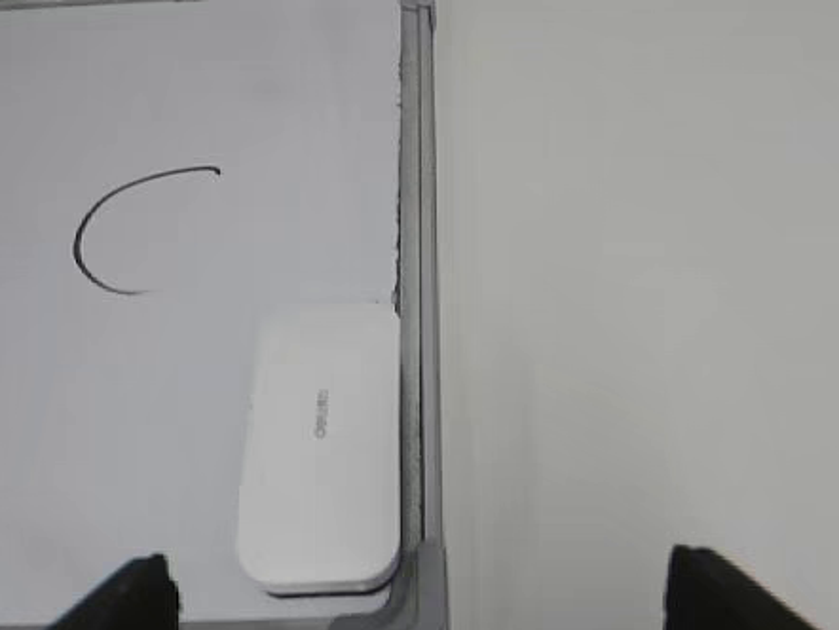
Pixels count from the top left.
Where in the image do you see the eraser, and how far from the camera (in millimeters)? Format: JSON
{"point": [317, 446], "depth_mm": 369}
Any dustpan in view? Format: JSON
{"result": false}
